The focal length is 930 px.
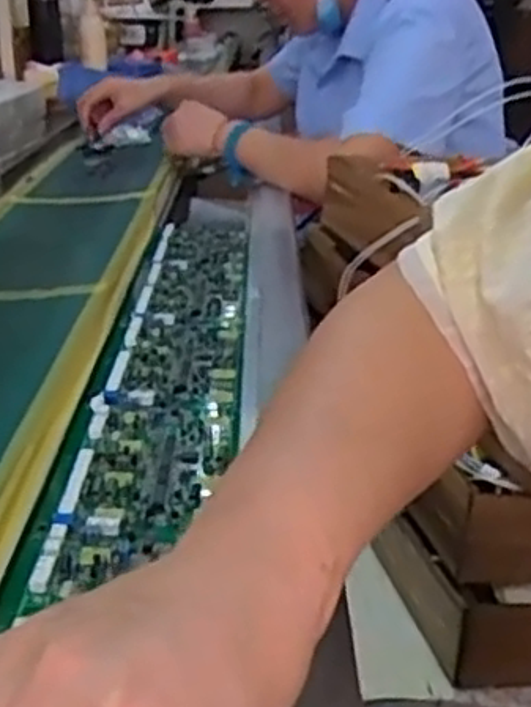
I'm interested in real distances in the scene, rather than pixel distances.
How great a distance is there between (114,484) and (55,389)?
0.399 ft

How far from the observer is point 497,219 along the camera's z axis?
367 millimetres

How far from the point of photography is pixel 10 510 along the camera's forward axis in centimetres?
43.0

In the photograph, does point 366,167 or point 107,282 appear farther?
point 366,167

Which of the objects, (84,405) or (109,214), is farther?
(109,214)

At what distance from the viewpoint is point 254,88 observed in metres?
1.541

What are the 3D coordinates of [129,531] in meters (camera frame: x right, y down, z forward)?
(-0.064, 0.085, 0.435)

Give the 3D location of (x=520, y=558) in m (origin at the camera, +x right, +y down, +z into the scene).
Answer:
(0.178, 0.145, 0.668)

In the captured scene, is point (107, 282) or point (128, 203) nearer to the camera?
point (107, 282)

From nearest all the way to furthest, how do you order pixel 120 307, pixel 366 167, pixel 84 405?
pixel 84 405 < pixel 120 307 < pixel 366 167

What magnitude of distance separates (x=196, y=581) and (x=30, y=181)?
998 mm

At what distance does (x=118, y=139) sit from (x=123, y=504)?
3.710ft

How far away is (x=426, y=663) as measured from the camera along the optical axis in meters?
0.667

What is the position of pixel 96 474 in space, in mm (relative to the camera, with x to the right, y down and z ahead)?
(-89, 64, 483)

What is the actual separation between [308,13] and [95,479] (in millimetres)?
953

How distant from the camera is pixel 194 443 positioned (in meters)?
0.528

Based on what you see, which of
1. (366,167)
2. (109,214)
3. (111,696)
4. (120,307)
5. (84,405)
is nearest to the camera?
(111,696)

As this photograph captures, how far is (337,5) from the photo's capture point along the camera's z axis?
1293mm

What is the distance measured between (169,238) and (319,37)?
0.535 m

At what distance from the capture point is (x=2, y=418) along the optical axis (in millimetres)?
532

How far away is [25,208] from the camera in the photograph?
1060mm

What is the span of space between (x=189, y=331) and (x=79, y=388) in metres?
0.142

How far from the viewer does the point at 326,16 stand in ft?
4.226
